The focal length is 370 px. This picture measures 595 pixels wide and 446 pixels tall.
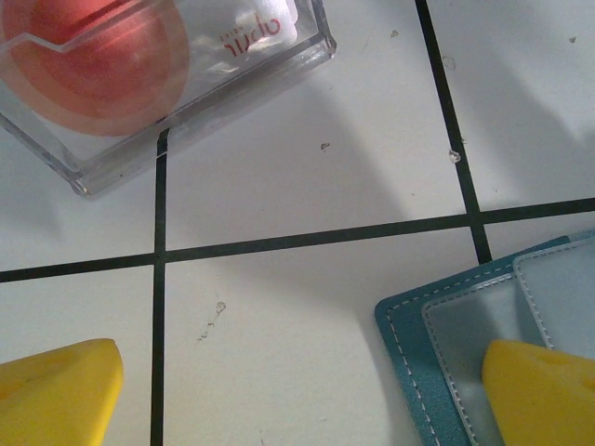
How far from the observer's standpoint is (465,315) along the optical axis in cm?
9.9

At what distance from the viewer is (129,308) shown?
4.61 inches

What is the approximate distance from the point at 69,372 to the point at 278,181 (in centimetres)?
7.7

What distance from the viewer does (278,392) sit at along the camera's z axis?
0.10 m

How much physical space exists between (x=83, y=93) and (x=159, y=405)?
0.10 meters

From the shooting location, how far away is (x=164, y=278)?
118mm

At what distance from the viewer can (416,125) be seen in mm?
120

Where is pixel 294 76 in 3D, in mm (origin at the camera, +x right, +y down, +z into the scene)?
(-1, -53, 131)

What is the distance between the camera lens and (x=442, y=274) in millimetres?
106

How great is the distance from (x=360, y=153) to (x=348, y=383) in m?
0.07

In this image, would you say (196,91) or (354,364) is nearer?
(354,364)

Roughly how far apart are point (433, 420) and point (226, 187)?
0.09 metres

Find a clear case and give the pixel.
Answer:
(187, 103)

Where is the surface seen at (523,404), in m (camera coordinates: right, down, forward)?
(0.050, 0.039, 0.080)

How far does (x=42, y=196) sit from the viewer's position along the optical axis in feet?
0.44

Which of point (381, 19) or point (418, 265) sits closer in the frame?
point (418, 265)

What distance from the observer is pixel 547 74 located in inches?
4.67
